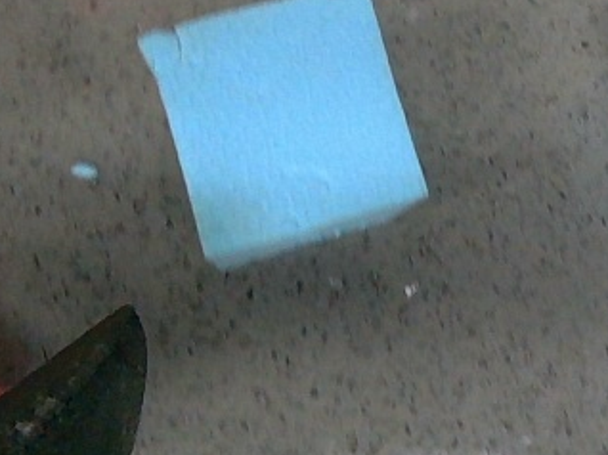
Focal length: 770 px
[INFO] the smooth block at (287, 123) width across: 5.5 centimetres
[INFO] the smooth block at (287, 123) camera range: 18.7 centimetres
